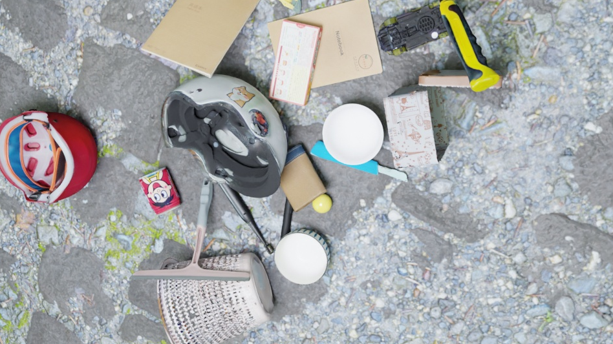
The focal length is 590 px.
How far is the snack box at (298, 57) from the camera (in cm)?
116.8
